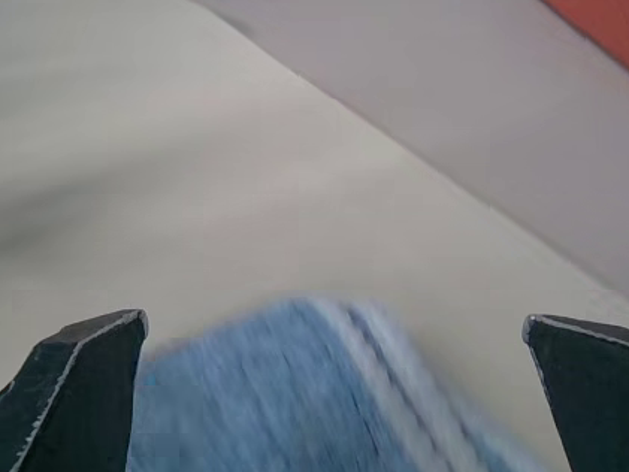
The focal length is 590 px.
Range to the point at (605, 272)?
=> 25.5cm
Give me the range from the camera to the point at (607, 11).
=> 40.3cm
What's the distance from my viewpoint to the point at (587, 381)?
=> 8.5cm
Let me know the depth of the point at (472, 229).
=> 26.9cm
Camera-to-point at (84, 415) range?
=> 7.1cm
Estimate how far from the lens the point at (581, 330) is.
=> 8.8cm
